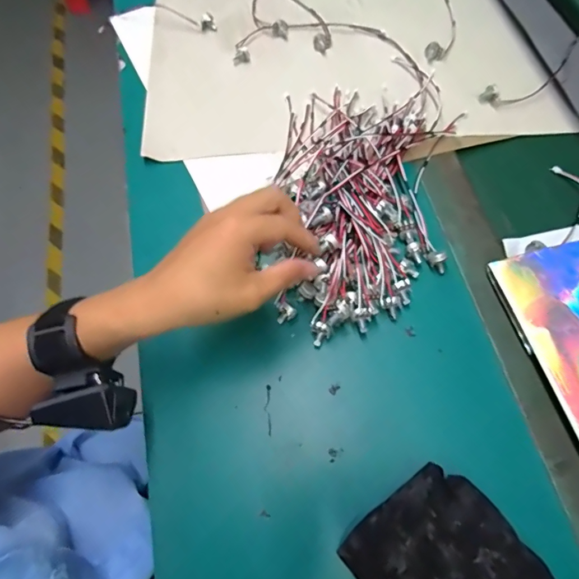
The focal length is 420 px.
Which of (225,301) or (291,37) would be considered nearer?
(225,301)

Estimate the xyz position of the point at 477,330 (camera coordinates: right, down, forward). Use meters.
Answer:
(0.167, 0.037, 0.375)

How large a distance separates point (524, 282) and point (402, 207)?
128mm

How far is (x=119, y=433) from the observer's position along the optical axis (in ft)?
1.618

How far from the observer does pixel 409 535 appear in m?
0.297

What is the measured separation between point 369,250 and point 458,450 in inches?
7.05

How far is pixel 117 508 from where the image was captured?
0.383m

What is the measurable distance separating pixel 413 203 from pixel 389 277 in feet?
0.303

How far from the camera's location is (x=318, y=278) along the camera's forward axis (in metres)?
0.374

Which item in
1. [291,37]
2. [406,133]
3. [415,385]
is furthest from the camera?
[291,37]

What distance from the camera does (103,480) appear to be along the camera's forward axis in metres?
0.400

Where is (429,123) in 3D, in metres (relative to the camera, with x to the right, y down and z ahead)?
(0.148, -0.177, 0.444)

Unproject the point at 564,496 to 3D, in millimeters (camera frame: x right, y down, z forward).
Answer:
(208, 156, 320)

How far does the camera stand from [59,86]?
4.915 ft

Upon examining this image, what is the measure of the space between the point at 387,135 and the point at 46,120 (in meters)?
1.518

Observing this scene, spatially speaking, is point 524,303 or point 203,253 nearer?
point 203,253

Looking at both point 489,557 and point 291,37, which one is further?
point 291,37

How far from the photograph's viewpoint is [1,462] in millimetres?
408

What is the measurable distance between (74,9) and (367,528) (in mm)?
2117

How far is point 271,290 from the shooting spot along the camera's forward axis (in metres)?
0.295

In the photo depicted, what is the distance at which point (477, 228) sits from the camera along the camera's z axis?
419mm

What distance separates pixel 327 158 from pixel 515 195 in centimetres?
20.3

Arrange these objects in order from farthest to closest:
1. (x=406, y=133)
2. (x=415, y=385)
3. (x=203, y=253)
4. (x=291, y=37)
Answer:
(x=291, y=37) > (x=406, y=133) > (x=415, y=385) > (x=203, y=253)
